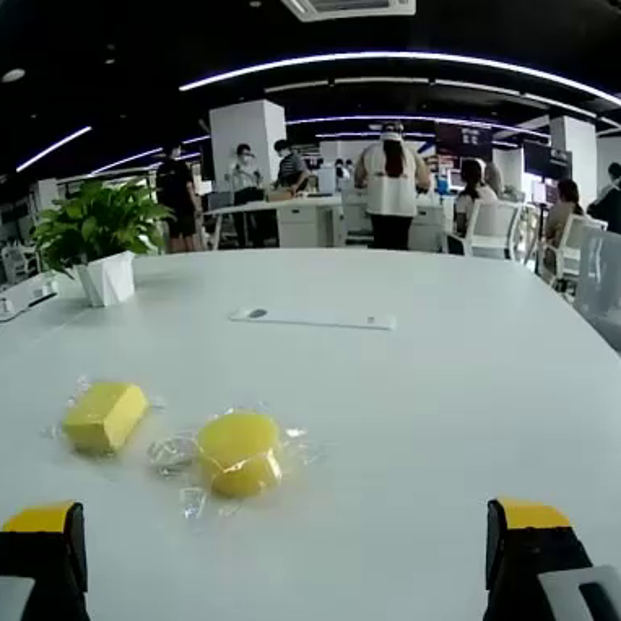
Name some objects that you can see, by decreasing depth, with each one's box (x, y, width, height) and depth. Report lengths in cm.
- white chair: [2, 247, 34, 37]; 465.4 cm
- white chair: [338, 190, 34, 55]; 306.2 cm
- black monitor: [436, 124, 57, 37]; 236.9 cm
- white chair: [465, 200, 57, 60]; 192.8 cm
- green potted plant: [34, 180, 137, 126]; 66.8 cm
- white ruler: [229, 309, 168, 21]; 63.1 cm
- rectangular yellow sponge: [62, 382, 86, 72]; 32.0 cm
- round yellow sponge: [197, 411, 84, 86]; 27.6 cm

